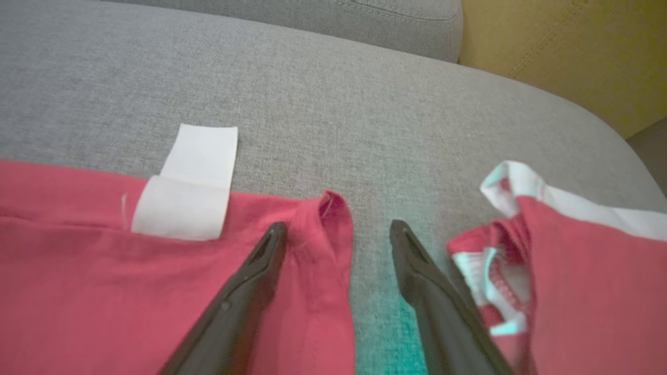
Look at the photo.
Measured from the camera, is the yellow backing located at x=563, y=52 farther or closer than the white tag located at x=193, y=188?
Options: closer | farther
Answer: farther
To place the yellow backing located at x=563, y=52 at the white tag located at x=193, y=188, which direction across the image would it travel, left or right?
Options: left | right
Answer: left
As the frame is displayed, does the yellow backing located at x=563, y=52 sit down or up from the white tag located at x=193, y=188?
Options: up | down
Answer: up
